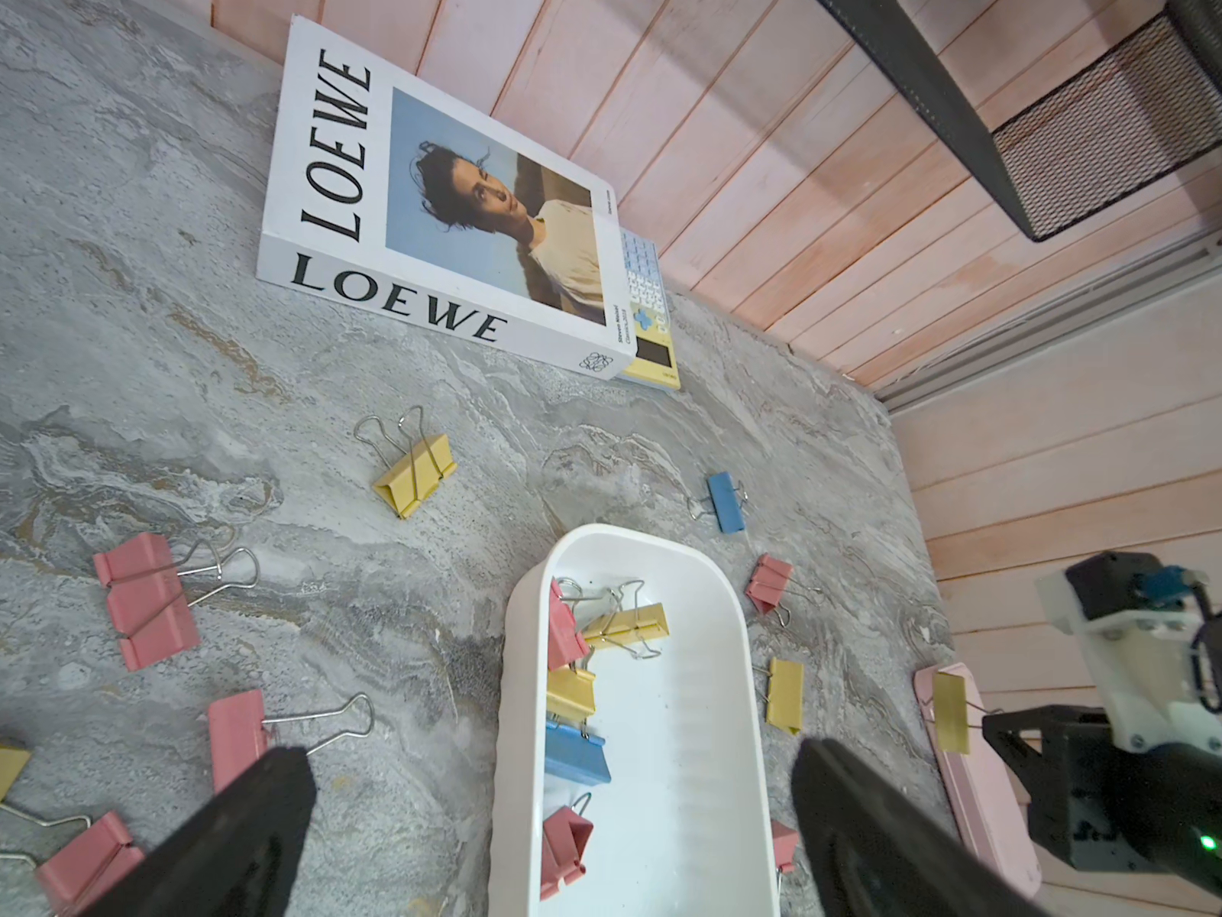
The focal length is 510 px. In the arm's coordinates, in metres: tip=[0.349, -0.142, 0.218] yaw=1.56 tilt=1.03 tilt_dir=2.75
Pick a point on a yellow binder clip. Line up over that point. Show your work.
Yellow binder clip: at (415, 475)
Going straight down, the gripper lands at: (330, 746)
Offset right in the image ~ 0.019 m
Offset up in the image ~ 0.132 m
Image right, in the arm's axes = (cos(yaw), sin(yaw)) = (cos(1.56), sin(1.56)) = (0.011, 1.000)
Image up, in the arm's axes = (-sin(yaw), cos(yaw)) = (-1.000, 0.011)
Move = offset right * image right + offset up * image up = 0.019 * (0.011, 1.000) + 0.132 * (-1.000, 0.011) = (-0.132, 0.020) m
Target = tip + move = (0.349, -0.142) + (-0.132, 0.020) = (0.217, -0.122) m
Length of the move = sqrt((-0.132)**2 + 0.020**2) = 0.134 m
Lined up before the move (within 0.02 m)? 0.134 >= 0.02, so no
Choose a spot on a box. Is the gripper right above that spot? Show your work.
Box: at (430, 221)
Going straight down, the gripper lands at: (330, 746)
Offset right in the image ~ 0.001 m
Offset up in the image ~ 0.291 m
Image right, in the arm's axes = (cos(yaw), sin(yaw)) = (cos(1.56), sin(1.56)) = (0.011, 1.000)
Image up, in the arm's axes = (-sin(yaw), cos(yaw)) = (-1.000, 0.011)
Move = offset right * image right + offset up * image up = 0.001 * (0.011, 1.000) + 0.291 * (-1.000, 0.011) = (-0.291, 0.004) m
Target = tip + move = (0.349, -0.142) + (-0.291, 0.004) = (0.058, -0.138) m
Length of the move = sqrt((-0.291)**2 + 0.004**2) = 0.291 m
Lined up (within 0.02 m)? 0.291 >= 0.02, so no
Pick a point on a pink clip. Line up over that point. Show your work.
Pink clip: at (99, 857)
Going straight down, the gripper lands at: (330, 746)
Offset right in the image ~ -0.078 m
Offset up in the image ~ -0.034 m
Image right, in the arm's axes = (cos(yaw), sin(yaw)) = (cos(1.56), sin(1.56)) = (0.011, 1.000)
Image up, in the arm's axes = (-sin(yaw), cos(yaw)) = (-1.000, 0.011)
Move = offset right * image right + offset up * image up = -0.078 * (0.011, 1.000) + (-0.034) * (-1.000, 0.011) = (0.033, -0.078) m
Target = tip + move = (0.349, -0.142) + (0.033, -0.078) = (0.382, -0.220) m
Length of the move = sqrt(0.033**2 + (-0.078)**2) = 0.085 m
Lined up before the move (within 0.02 m)? 0.085 >= 0.02, so no
